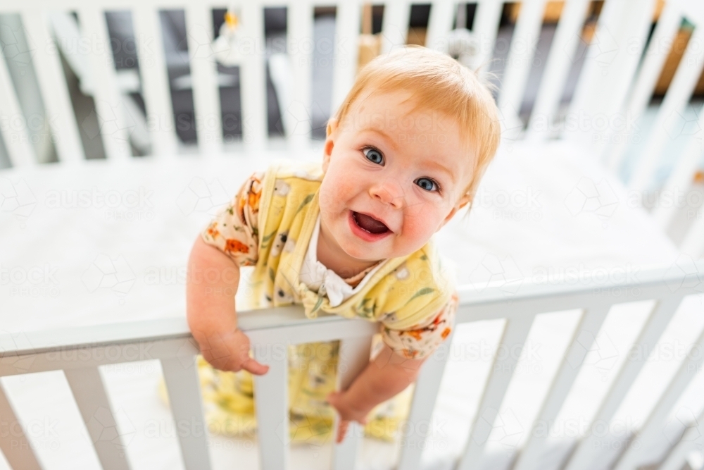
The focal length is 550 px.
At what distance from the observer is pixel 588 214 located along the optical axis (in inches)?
52.6

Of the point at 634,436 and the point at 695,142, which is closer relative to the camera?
the point at 634,436

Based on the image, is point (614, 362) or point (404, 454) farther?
point (614, 362)

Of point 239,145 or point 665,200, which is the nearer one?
point 665,200

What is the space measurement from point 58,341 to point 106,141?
96cm

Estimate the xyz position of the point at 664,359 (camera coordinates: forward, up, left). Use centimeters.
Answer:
(107, -24, -61)

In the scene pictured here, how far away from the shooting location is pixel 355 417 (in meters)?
0.71

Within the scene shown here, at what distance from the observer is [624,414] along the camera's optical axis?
37.4 inches

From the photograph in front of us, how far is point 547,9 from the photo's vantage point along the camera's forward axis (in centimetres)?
257

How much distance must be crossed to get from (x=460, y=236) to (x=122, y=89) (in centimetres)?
118

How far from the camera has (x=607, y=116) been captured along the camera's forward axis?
1521 mm

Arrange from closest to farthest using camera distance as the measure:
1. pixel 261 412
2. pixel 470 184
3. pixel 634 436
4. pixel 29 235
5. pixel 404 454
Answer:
pixel 470 184, pixel 261 412, pixel 404 454, pixel 634 436, pixel 29 235

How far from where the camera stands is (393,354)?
64 cm

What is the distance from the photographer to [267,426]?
2.28ft

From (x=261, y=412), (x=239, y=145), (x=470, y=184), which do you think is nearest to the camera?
(x=470, y=184)

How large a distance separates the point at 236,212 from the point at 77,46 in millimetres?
1187

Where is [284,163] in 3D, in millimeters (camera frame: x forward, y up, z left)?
(640, 83, 78)

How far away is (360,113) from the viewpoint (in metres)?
0.52

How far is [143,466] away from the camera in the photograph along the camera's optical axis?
829 millimetres

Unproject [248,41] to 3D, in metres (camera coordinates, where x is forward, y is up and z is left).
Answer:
(1.27, 0.45, 0.24)

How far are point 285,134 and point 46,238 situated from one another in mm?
990

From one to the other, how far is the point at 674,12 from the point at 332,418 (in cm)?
120

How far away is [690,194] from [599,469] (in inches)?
47.5
